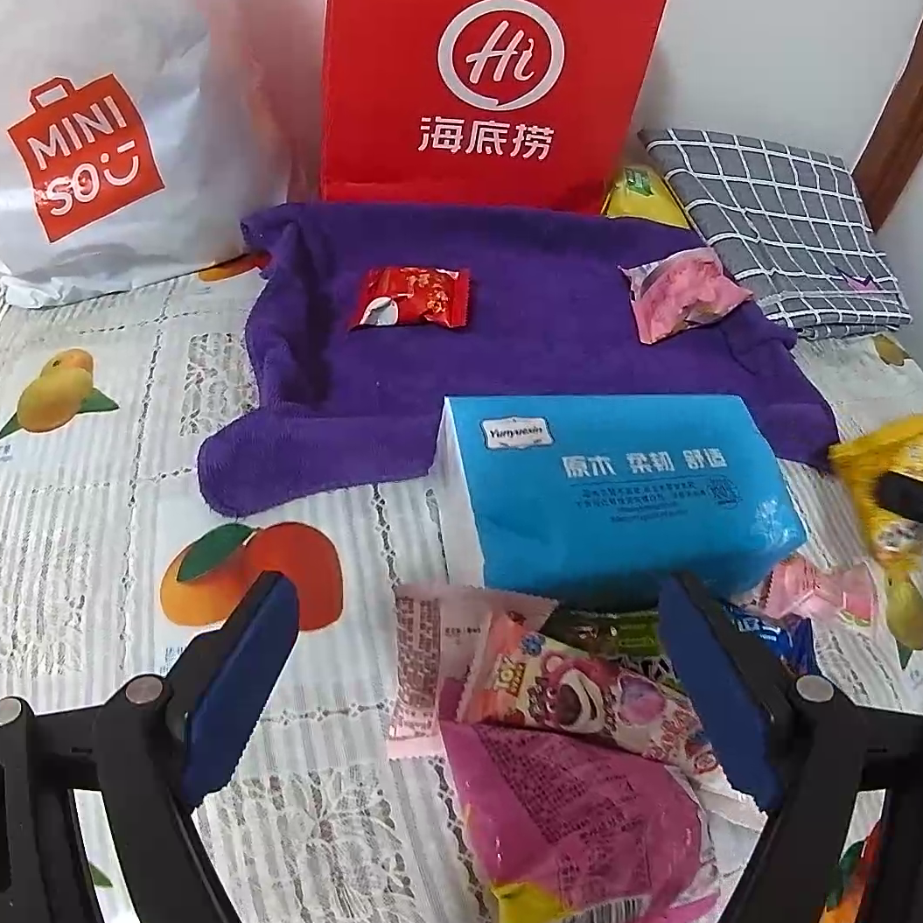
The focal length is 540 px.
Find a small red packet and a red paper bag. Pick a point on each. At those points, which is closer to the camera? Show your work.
Small red packet: pixel (399, 296), depth ≈ 30.5 cm
Red paper bag: pixel (491, 27), depth ≈ 26.5 cm
Compare the depths: 26.5 < 30.5
Closer to the camera: red paper bag
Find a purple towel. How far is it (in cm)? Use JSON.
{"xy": [540, 288], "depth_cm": 36.9}
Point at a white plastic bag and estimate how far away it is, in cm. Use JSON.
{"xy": [87, 118], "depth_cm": 20.4}
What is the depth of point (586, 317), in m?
0.36
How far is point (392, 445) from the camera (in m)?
0.24
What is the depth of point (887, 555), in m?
0.21
